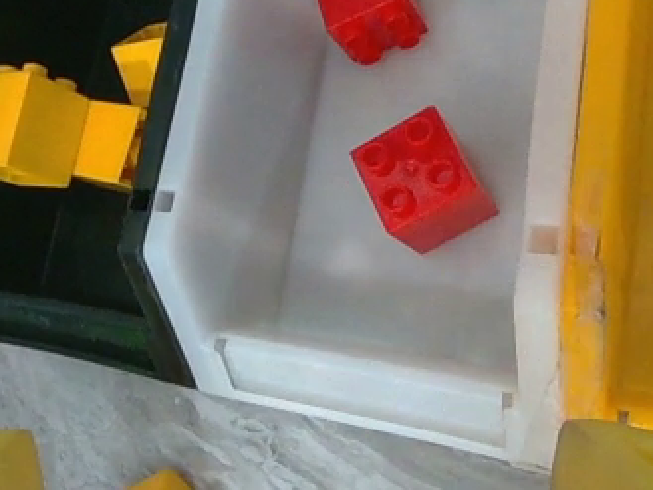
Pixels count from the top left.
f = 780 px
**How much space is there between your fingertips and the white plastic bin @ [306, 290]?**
19.9 cm

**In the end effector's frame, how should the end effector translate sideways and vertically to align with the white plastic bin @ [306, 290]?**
0.6 cm to the right, then 9.4 cm down

